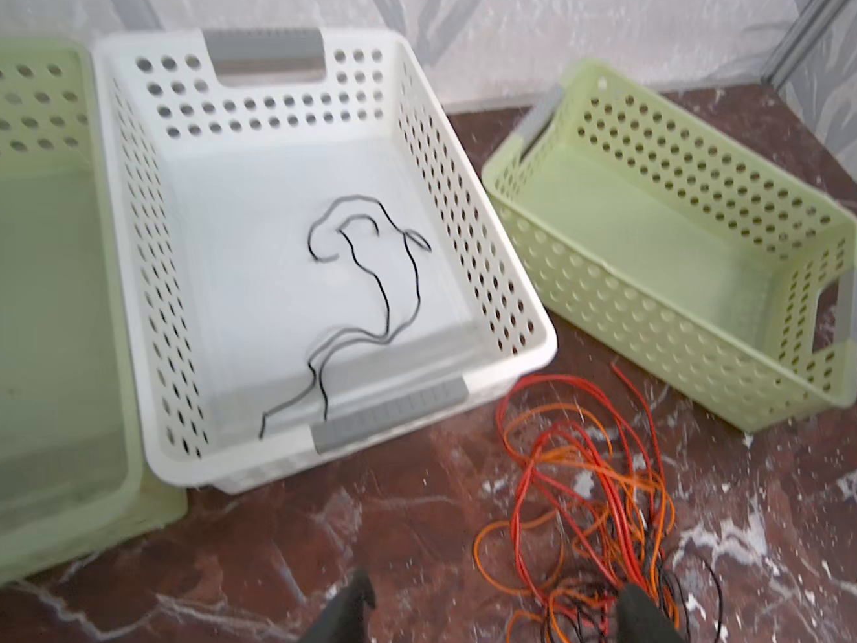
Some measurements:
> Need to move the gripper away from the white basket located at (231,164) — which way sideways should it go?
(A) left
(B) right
B
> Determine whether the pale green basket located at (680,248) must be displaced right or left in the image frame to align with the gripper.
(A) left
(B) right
A
